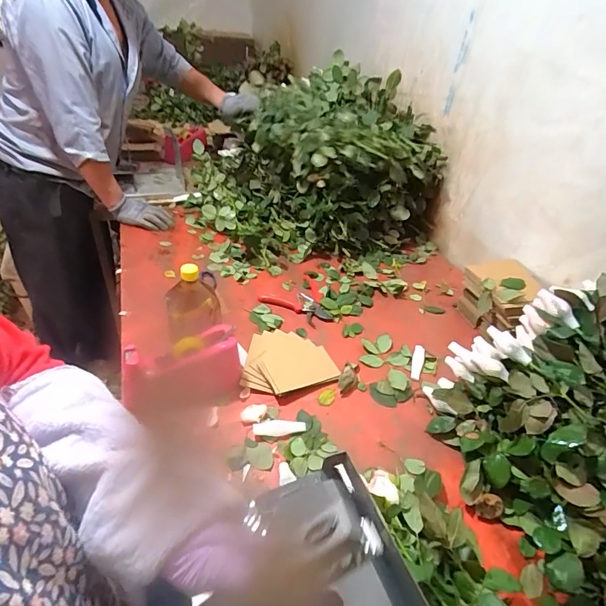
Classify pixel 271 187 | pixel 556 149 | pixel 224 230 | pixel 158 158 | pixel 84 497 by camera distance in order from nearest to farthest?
1. pixel 84 497
2. pixel 556 149
3. pixel 224 230
4. pixel 271 187
5. pixel 158 158

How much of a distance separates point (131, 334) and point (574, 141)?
98.2 cm

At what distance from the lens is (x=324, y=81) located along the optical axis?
4.212 feet

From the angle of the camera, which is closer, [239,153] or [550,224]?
[550,224]

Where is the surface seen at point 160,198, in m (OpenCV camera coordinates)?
(-0.454, -0.334, 1.277)

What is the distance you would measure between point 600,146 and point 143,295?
991 millimetres

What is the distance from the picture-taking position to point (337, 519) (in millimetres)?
238

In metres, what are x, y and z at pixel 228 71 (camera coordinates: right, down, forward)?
(-0.371, -1.155, 1.994)

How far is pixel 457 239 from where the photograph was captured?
3.689 feet

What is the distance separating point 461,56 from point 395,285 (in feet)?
1.954

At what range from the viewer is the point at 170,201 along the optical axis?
49.92 inches

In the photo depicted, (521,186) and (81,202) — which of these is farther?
(81,202)

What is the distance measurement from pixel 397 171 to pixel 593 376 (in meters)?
0.677

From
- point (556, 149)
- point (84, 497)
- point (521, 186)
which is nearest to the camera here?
point (84, 497)

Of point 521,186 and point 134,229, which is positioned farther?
point 134,229

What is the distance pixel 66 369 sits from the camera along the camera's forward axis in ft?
1.185

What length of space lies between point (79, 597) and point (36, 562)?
0.052m

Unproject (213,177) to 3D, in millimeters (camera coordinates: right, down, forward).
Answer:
(-284, -397, 1264)

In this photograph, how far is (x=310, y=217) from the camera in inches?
43.80

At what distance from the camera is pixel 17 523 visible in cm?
22.7

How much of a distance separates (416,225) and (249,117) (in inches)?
23.91

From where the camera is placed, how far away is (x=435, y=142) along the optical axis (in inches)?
42.24

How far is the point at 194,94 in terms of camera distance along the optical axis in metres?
1.271
